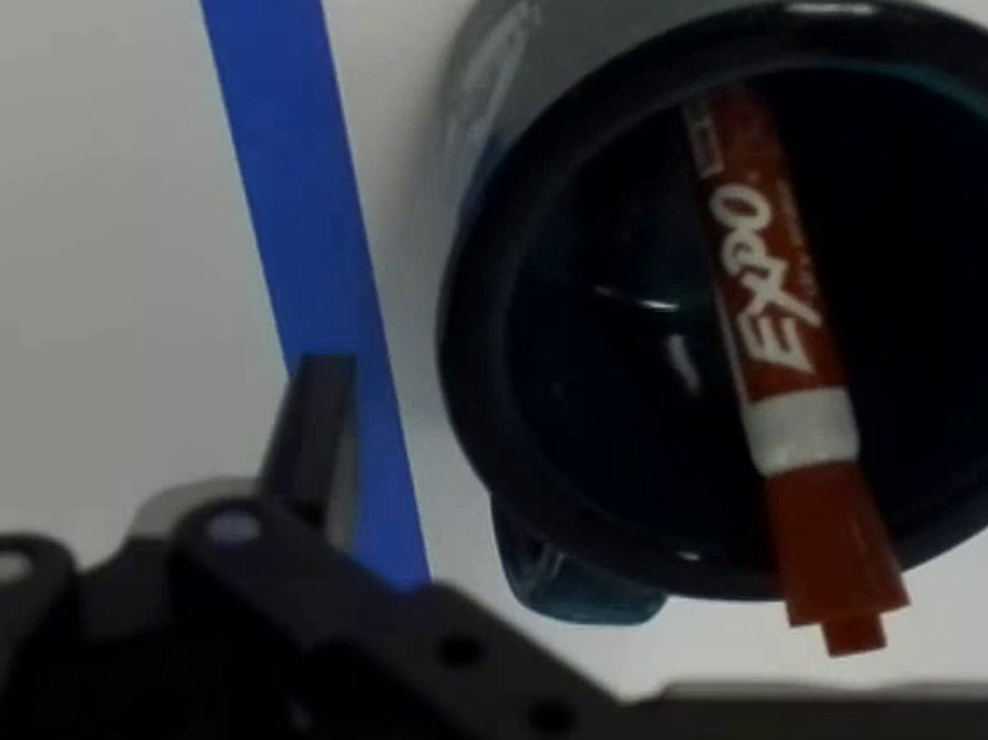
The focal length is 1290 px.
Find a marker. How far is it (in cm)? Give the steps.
Pixel: (785, 327)
Opposite edges: (735, 387), (842, 357)
Size in pixels = sqrt((842 - 735)^2 + (387 - 357)^2) = 111 px
True size: about 1.7 cm
Depth = focal length * true size / size in pixels = 1290 * 1.7 / 111 = 19.8 cm
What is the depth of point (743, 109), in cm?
21.9
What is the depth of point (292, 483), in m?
0.126
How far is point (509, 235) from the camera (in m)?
0.180
